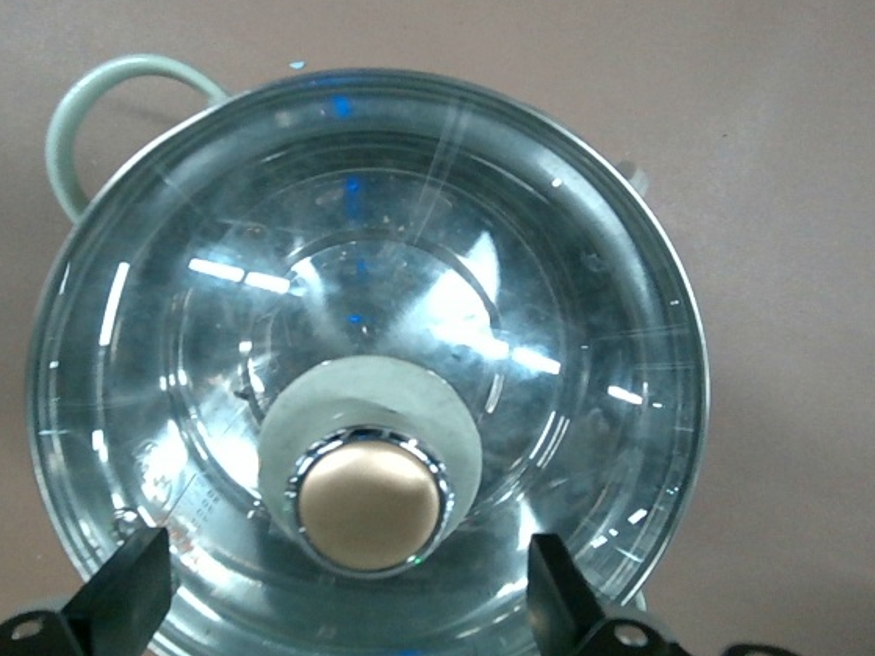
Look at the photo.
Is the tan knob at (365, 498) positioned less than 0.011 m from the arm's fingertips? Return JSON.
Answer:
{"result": false}
